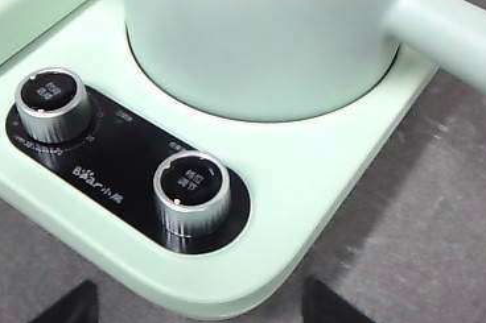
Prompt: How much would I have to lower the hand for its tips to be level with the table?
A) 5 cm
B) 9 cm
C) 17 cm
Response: C

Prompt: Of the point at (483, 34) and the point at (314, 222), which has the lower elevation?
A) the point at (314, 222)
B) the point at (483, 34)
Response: A

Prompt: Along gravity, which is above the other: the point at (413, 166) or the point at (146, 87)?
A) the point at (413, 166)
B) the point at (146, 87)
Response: B

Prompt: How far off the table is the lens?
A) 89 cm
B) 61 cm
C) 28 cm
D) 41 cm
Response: C

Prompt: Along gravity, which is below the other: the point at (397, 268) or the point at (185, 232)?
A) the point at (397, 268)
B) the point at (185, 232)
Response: A

